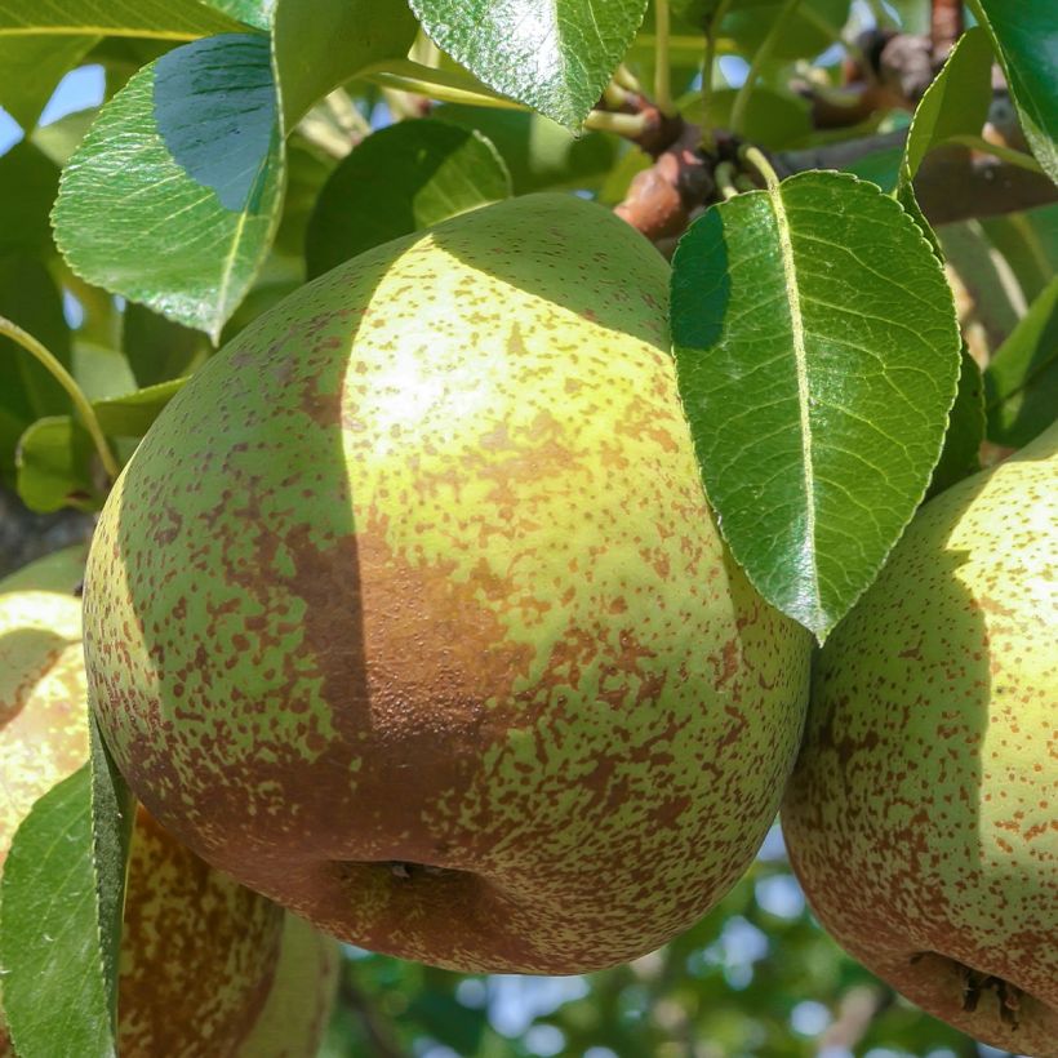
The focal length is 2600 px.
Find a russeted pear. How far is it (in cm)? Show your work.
Pixel: (447, 608)
Edge pixels: (363, 259), (537, 969)
Size in pixels = sqrt((537 - 363)^2 + (969 - 259)^2) = 731 px
Physical size: about 7.7 cm
Distance from the camera = focal length * physical size / size in pixels = 2600 * 7.7 / 731 = 27.4 cm
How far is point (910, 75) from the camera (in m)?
0.441
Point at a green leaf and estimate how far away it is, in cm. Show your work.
Pixel: (812, 381)
Edge pixels: (808, 176), (819, 636)
Size in pixels = sqrt((819 - 808)^2 + (636 - 176)^2) = 460 px
Physical size: about 5.0 cm
Distance from the camera = focal length * physical size / size in pixels = 2600 * 5.0 / 460 = 28.3 cm
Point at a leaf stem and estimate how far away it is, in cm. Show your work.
Pixel: (436, 84)
Edge pixels: (367, 69), (528, 107)
Size in pixels = sqrt((528 - 367)^2 + (107 - 69)^2) = 165 px
Physical size: about 2.1 cm
Distance from the camera = focal length * physical size / size in pixels = 2600 * 2.1 / 165 = 33.1 cm
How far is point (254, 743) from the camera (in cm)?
27.0
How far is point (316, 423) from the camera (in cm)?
27.4
